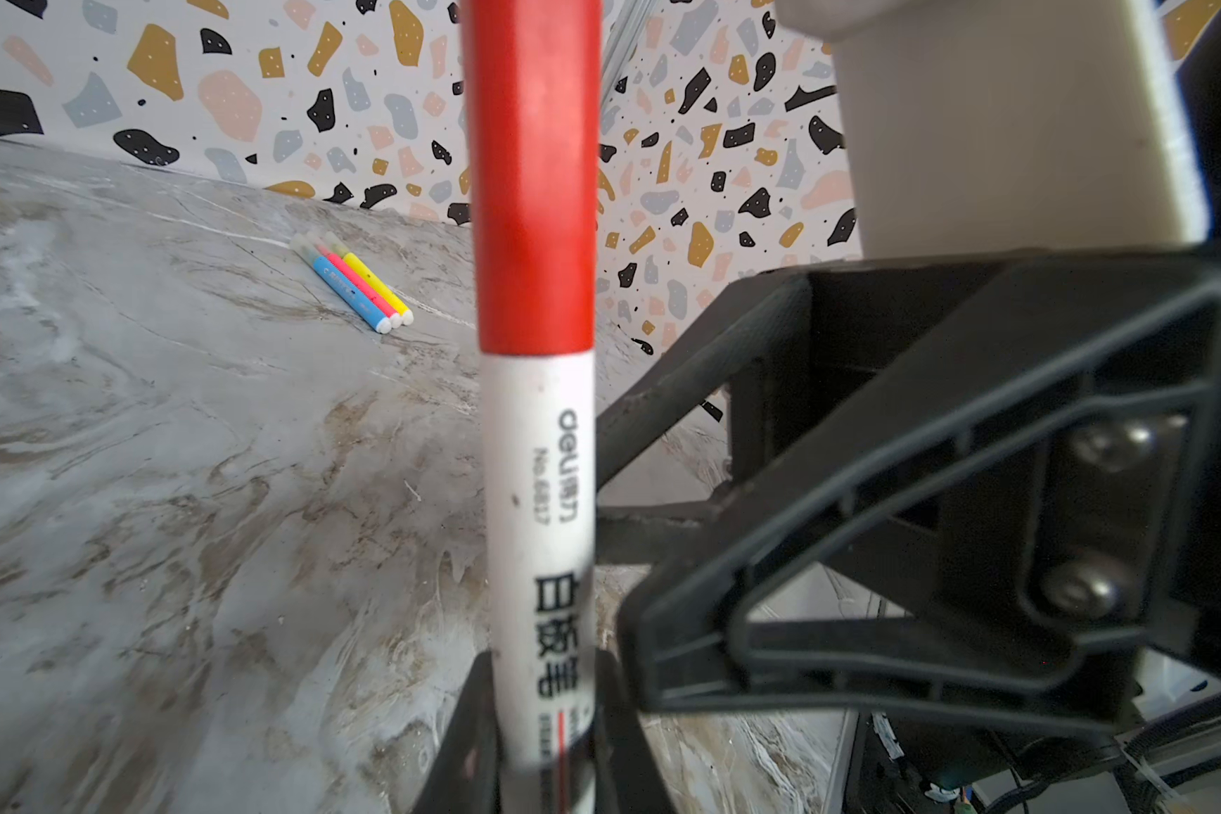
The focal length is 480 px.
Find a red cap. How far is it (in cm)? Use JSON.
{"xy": [529, 12], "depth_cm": 4.7}
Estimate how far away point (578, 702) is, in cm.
6.7
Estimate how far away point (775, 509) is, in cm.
6.1
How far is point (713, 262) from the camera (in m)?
0.729
